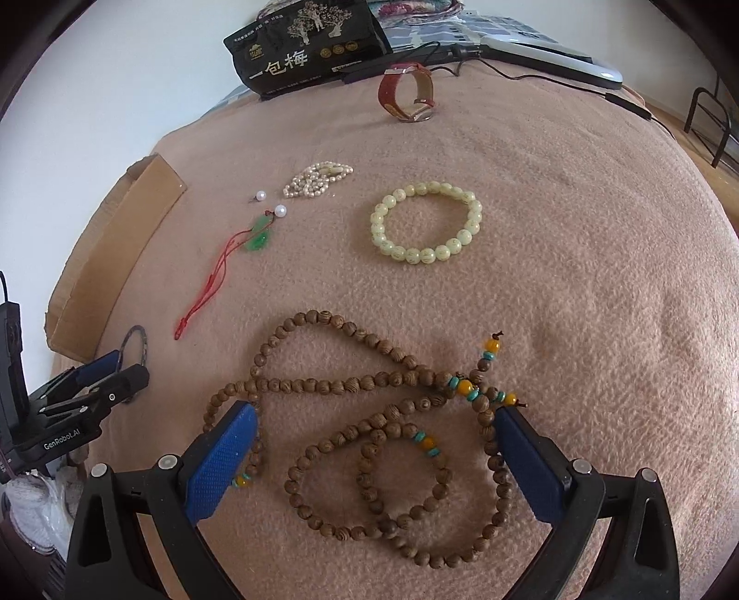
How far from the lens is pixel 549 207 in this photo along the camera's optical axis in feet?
0.430

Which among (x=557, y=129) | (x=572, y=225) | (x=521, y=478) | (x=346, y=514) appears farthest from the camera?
(x=557, y=129)

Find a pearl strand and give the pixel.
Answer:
(319, 177)

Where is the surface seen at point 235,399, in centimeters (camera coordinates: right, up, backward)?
(-7.3, -4.2, -13.5)

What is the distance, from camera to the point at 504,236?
0.131 metres

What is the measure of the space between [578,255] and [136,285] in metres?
0.366

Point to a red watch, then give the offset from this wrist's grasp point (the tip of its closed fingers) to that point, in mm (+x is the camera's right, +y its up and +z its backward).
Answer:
(409,93), offset (39, 281, -101)

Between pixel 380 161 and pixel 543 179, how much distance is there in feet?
0.371

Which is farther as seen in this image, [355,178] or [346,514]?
[355,178]

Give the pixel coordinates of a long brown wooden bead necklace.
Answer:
(323, 383)

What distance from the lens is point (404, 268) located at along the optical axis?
13.9cm

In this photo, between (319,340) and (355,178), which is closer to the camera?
(319,340)

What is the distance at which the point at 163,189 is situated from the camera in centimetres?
23.8

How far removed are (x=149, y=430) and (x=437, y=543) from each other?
19.2 centimetres

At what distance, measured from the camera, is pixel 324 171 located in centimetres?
19.0

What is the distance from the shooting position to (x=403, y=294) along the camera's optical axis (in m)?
0.133

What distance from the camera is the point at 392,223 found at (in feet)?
0.497

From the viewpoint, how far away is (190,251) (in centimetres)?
20.2

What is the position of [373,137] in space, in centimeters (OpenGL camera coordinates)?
(0.2, 15.0, -19.8)

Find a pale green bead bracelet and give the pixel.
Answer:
[427, 224]

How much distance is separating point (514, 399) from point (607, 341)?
0.056 meters
